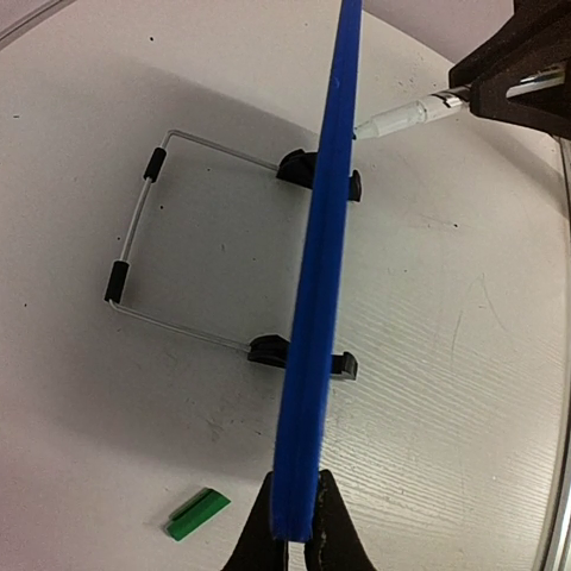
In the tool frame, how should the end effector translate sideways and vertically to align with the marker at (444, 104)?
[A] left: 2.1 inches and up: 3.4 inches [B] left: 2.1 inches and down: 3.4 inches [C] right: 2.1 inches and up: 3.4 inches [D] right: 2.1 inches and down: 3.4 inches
C
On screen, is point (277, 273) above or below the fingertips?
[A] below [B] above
B
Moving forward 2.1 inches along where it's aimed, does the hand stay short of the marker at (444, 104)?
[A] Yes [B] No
A
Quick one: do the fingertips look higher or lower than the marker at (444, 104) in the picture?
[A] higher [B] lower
B
